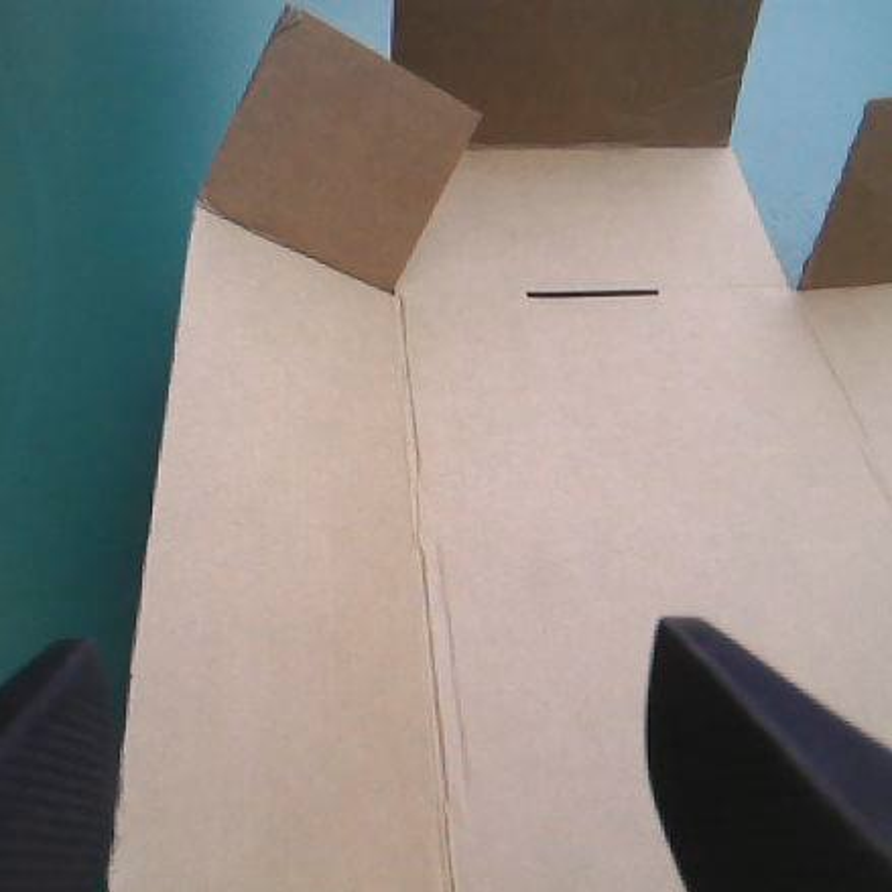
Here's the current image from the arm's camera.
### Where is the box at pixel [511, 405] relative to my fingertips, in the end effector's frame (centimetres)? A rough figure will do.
6 to the right, 6 down and 29 forward

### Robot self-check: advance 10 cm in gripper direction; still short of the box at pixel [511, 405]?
Yes.

